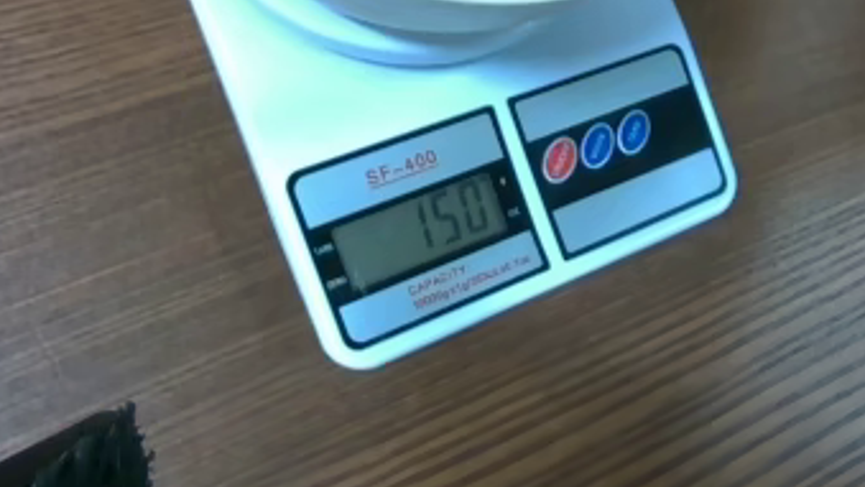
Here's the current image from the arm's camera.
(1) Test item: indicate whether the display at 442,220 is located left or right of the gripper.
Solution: left
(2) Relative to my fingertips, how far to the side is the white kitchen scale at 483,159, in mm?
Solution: left by 21
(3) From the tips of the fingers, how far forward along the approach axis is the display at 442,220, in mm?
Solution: 153
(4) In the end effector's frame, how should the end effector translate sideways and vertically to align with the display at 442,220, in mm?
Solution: left by 33, down by 55
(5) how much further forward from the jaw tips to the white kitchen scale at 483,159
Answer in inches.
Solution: 6.6
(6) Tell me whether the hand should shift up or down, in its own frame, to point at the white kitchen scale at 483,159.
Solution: down
